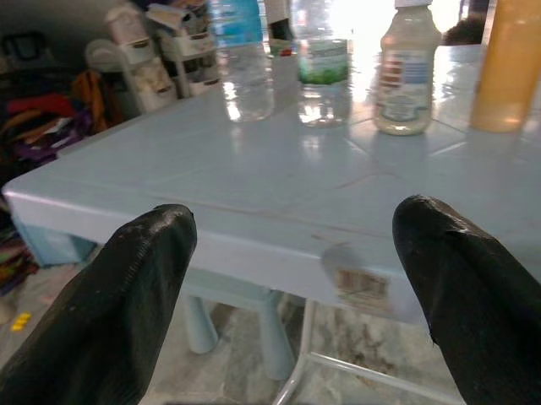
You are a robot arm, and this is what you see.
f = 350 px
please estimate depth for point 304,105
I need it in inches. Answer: 16 in
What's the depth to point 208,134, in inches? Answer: 17 in
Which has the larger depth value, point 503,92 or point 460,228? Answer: point 503,92
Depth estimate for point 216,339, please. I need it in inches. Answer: 39 in
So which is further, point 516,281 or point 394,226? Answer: point 394,226
